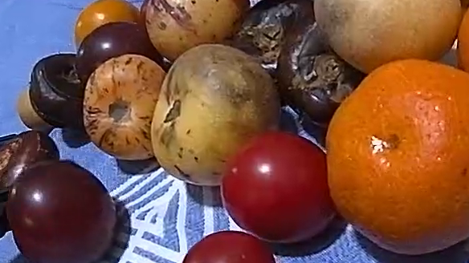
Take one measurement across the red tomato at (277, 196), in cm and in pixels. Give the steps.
Actual size ≈ 3.0 cm
Endpoints: (266, 132), (285, 242)
Apparent size = √((285 - 266)² + (242 - 132)²) = 112 px
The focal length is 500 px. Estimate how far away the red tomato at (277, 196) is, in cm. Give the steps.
Distance = focal length · actual size / apparent size = 500 · 3.0 / 112 = 13.4 cm
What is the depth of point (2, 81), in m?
0.329
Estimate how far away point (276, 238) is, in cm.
13.3
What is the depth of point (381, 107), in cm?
10.7
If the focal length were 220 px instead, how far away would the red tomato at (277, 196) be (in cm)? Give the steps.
Distance = focal length · actual size / apparent size = 220 · 3.0 / 112 = 5.9 cm
